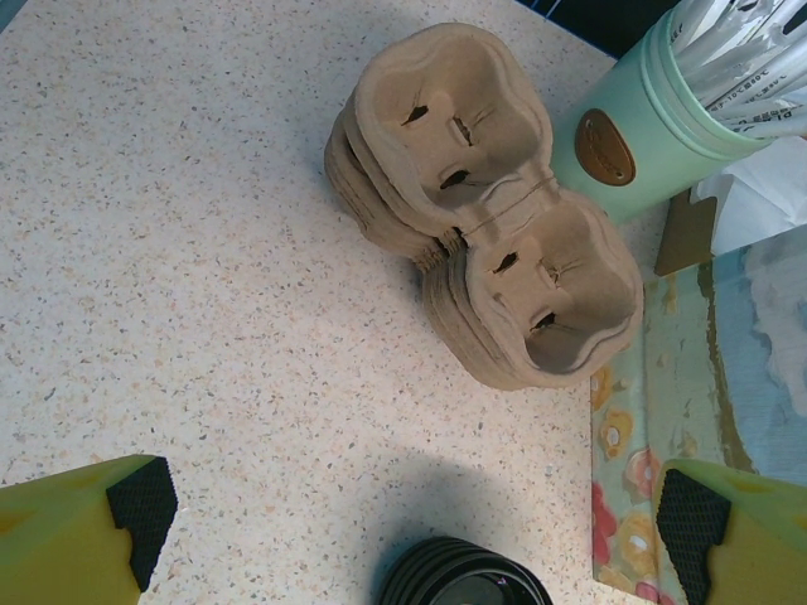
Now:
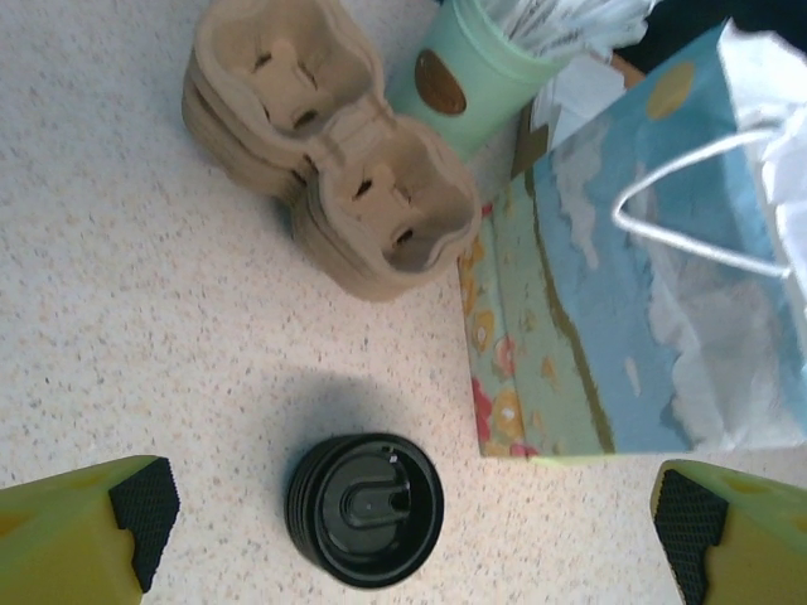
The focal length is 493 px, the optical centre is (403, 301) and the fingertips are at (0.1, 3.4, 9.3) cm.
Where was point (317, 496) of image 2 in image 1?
out of view
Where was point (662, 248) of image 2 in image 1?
out of view
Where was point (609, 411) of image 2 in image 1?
out of view
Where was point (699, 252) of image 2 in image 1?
out of view
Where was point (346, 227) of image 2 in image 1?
[489, 314]
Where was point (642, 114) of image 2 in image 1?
out of view
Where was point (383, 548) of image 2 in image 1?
out of view
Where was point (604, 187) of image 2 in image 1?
out of view
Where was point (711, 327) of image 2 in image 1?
out of view
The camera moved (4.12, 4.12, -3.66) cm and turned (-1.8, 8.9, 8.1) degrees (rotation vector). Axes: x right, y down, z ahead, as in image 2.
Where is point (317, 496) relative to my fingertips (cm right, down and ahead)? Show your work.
Match in image 1: out of view, so can't triangulate
Depth by eye ≈ 29.5 cm
Right of the camera = (x − centre x) × depth ÷ focal length = (317 − 403) × 29.5 ÷ 493 = -5.1 cm
Down from the camera = (y − centre y) × depth ÷ focal length = (496 − 301) × 29.5 ÷ 493 = 11.7 cm
Offset = (right, down, depth) − fingertips = (-5.1, 11.7, 29.5) − (0.1, 3.4, 9.3) = (-5.2, 8.3, 20.2) cm
Between the fingers? no
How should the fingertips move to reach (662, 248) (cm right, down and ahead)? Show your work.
Match in image 1: out of view, so can't triangulate
Depth by eye ≈ 24.8 cm
Right of the camera ≈ 13.2 cm
Down from the camera ≈ -2.7 cm
Offset = (right, down, depth) − fingertips = (13.2, -2.7, 24.8) − (0.1, 3.4, 9.3) = (13.1, -6.1, 15.5) cm
Between the fingers? no
